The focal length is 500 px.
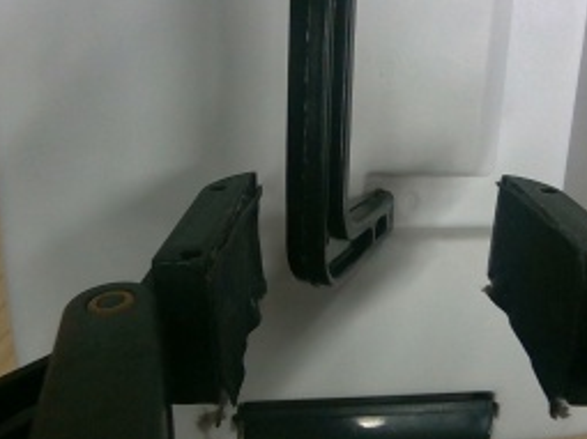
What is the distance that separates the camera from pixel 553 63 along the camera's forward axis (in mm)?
119

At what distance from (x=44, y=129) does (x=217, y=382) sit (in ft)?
0.233

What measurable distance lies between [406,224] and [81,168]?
0.254 feet

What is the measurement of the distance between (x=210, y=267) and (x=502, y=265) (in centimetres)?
5.6

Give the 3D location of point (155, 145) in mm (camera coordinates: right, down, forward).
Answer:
(-31, -17, 115)

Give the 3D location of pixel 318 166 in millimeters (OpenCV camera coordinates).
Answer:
(4, -8, 75)

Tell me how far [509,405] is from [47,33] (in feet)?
0.486

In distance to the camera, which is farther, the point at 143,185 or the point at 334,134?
the point at 143,185

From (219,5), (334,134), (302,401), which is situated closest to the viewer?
(334,134)

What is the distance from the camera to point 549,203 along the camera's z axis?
0.273ft

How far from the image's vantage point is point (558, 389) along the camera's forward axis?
7.5 centimetres

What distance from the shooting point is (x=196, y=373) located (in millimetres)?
75

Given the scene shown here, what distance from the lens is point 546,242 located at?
0.078 metres

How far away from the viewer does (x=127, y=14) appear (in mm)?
108

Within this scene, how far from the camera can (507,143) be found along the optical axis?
12.2 centimetres

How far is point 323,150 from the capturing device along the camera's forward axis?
0.075 m

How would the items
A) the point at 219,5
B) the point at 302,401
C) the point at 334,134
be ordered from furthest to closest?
the point at 302,401 → the point at 219,5 → the point at 334,134

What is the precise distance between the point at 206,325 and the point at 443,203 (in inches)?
2.95

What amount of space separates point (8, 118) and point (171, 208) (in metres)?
0.039

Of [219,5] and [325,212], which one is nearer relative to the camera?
[325,212]

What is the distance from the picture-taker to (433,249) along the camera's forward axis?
126 mm

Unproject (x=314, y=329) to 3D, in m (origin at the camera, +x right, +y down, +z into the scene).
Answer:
(0.006, 0.028, 0.130)

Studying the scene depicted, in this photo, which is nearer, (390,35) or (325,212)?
(325,212)
